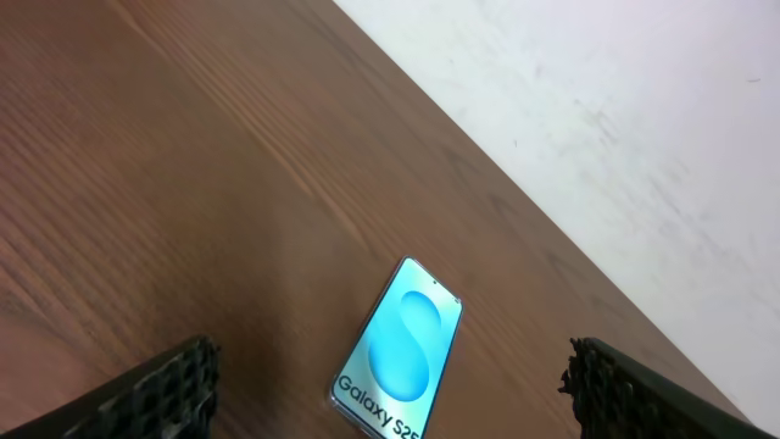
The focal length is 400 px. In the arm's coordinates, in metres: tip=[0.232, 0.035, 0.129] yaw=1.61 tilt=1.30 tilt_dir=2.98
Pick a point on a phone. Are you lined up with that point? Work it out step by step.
Phone: at (388, 378)
Where the gripper would land if it went straight down: below the image
Offset right in the image ~ 0.098 m
Offset up in the image ~ 0.064 m
Image right, in the arm's axes = (cos(yaw), sin(yaw)) = (cos(1.61), sin(1.61)) = (-0.039, 0.999)
Image up, in the arm's axes = (-sin(yaw), cos(yaw)) = (-0.999, -0.039)
Move = offset right * image right + offset up * image up = 0.098 * (-0.039, 0.999) + 0.064 * (-0.999, -0.039) = (-0.068, 0.095) m
Goal = tip + move = (0.232, 0.035) + (-0.068, 0.095) = (0.164, 0.130) m
Length of the move = sqrt((-0.068)**2 + 0.095**2) = 0.117 m
Lined up (within 0.02 m)? 0.117 >= 0.02, so no
